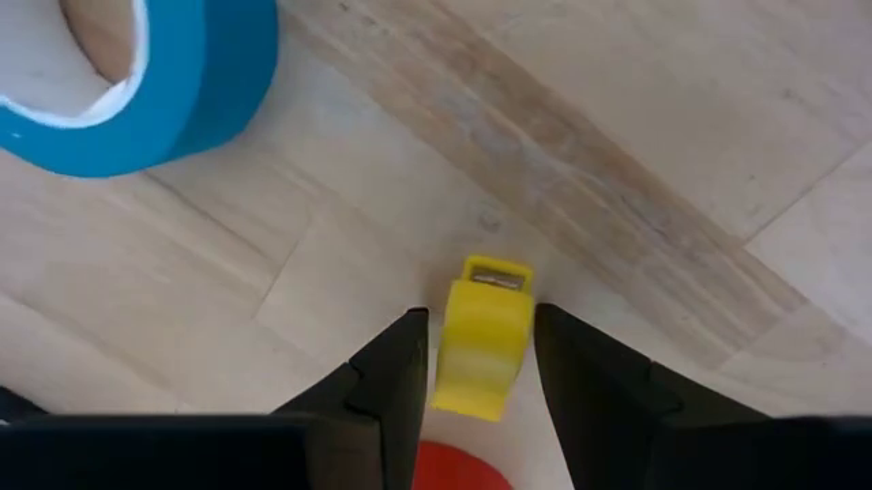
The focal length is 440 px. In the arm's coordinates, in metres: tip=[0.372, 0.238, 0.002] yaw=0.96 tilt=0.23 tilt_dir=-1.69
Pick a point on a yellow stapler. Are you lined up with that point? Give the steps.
Yellow stapler: at (480, 334)
Where the gripper would land: (480, 322)
Error right in the image: about 0.001 m
Error up in the image: about 0.007 m, after correcting for the viewing angle (in raw pixels, the point is below the landing spot)
Image right, in the arm's axes = (cos(yaw), sin(yaw)) = (cos(0.96), sin(0.96)) = (0.574, 0.819)
Image up, in the arm's axes = (-sin(yaw), cos(yaw)) = (-0.819, 0.574)
Move = error right * image right + error up * image up = 0.001 * (0.574, 0.819) + 0.007 * (-0.819, 0.574) = (-0.005, 0.005) m
Target = tip + move = (0.372, 0.238) + (-0.005, 0.005) = (0.367, 0.243) m
Distance to move = sqrt((-0.005)^2 + 0.005^2) = 0.007 m
Lined up (within 0.02 m)? 0.007 < 0.02, so yes
